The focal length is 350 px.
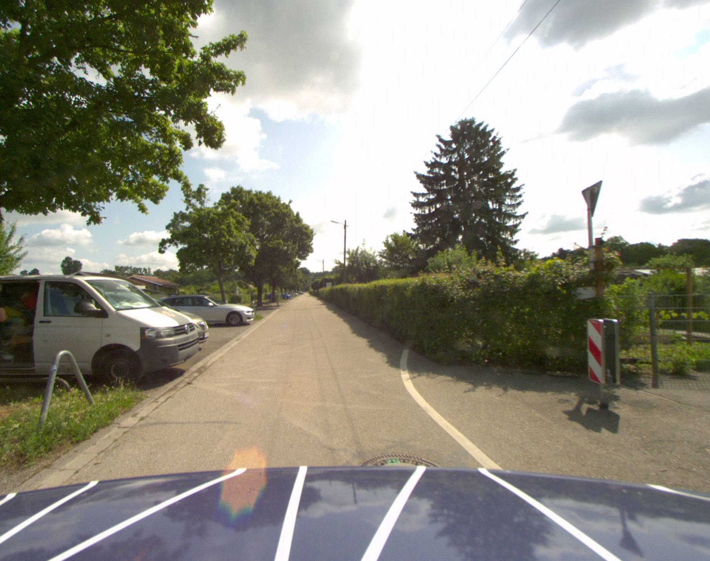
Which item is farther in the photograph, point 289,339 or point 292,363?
point 289,339

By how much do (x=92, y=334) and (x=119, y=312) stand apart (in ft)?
2.15

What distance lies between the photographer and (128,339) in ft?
16.3

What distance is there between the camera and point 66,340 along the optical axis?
4878 millimetres

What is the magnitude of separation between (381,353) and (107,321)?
20.0 feet

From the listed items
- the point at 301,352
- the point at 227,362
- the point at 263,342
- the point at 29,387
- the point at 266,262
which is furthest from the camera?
the point at 266,262

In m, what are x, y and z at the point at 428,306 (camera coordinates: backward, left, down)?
(-7.73, -1.50, 0.57)

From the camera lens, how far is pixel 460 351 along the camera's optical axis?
24.3 feet

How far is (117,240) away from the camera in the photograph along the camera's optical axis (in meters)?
4.60

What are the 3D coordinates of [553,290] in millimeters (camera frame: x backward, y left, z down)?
(-6319, -3207, 183)

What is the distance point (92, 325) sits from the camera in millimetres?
4930

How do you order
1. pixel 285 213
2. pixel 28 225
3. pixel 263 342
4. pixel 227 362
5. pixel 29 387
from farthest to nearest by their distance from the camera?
pixel 285 213
pixel 263 342
pixel 227 362
pixel 29 387
pixel 28 225

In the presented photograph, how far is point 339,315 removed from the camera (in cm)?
2062

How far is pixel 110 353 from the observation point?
492cm

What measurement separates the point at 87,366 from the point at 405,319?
7.40 m

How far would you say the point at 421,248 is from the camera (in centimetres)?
3799

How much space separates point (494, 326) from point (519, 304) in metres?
0.55

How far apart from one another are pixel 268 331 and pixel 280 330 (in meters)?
0.49

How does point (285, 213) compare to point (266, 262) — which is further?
point (285, 213)

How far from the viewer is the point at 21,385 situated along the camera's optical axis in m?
4.78

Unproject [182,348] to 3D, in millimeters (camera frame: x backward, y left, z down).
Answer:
(-5665, 3009, 1174)

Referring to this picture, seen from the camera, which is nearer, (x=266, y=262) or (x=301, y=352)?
(x=301, y=352)

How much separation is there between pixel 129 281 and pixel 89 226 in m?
23.0
